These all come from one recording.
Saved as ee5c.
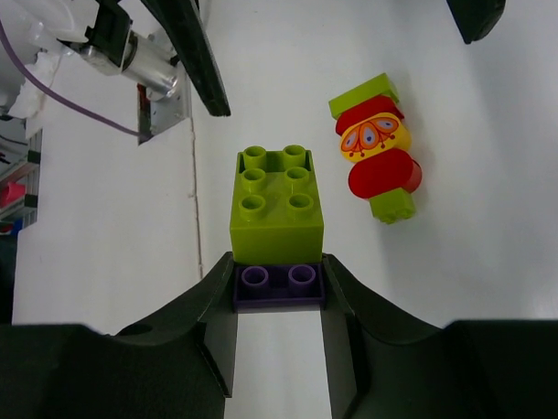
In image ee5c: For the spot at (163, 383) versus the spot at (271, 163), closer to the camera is the spot at (163, 383).
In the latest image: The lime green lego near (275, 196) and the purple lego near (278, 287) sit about 3.2 cm from each other.
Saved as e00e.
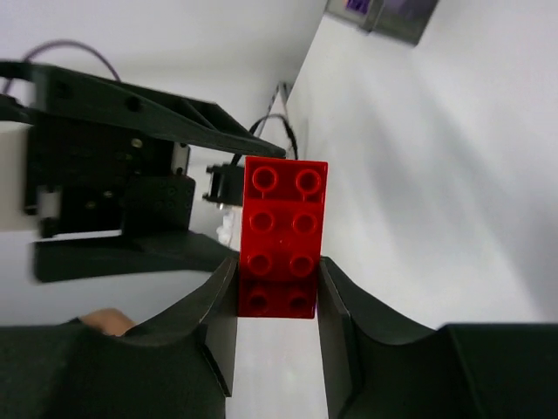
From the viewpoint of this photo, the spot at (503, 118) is 27.0 cm away.
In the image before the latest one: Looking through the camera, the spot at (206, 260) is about 48.6 cm away.
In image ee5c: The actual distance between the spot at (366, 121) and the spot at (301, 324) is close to 22.2 cm.
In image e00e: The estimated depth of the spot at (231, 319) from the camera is 11.5 cm.
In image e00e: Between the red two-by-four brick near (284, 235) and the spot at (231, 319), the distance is 3.7 cm.
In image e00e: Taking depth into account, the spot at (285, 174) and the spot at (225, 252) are 10.0 cm apart.
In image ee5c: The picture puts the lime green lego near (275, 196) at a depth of 13.1 cm.
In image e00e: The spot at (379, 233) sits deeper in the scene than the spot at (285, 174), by 27.0 cm.
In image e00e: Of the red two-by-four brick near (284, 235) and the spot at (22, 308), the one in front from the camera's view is the red two-by-four brick near (284, 235).
